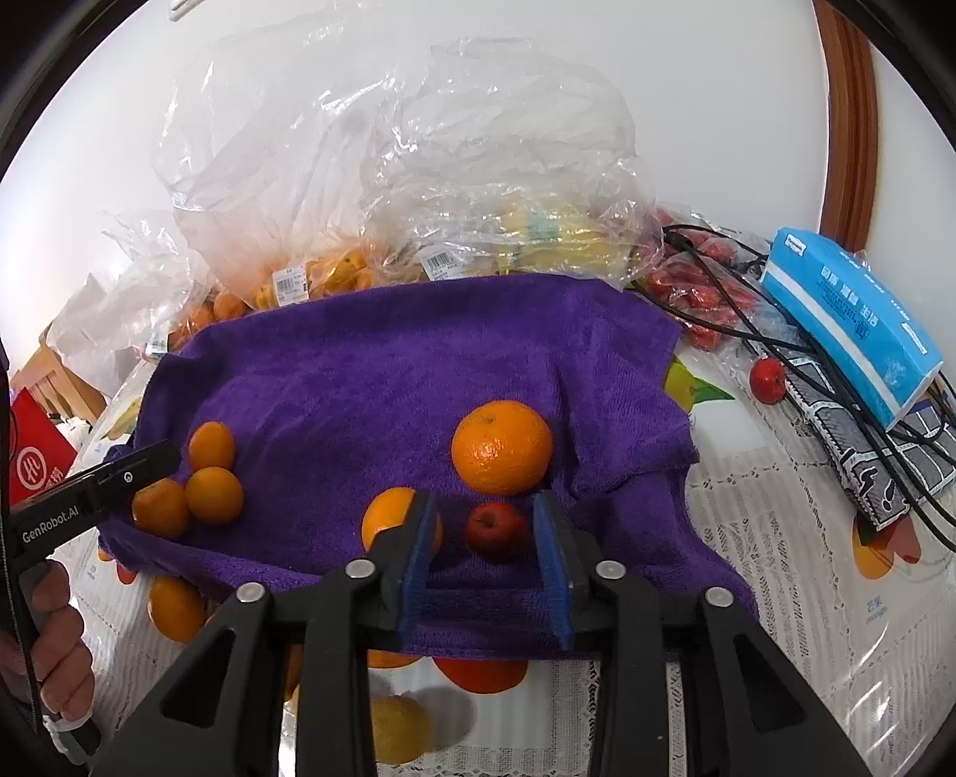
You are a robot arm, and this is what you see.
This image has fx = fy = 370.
Operator: For my lab report, what is the width of the small red apple located at [496, 529], in inches? No need to be exact.
Robot: 1 in
Operator: Out of the small red apple located at [496, 529] and the purple towel, which one is the farther away?
1) the small red apple 2) the purple towel
Robot: 2
Operator: Let me know the depth of the orange fruit located at [502, 446].
1) 11 in 2) 16 in 3) 8 in 4) 6 in
Robot: 4
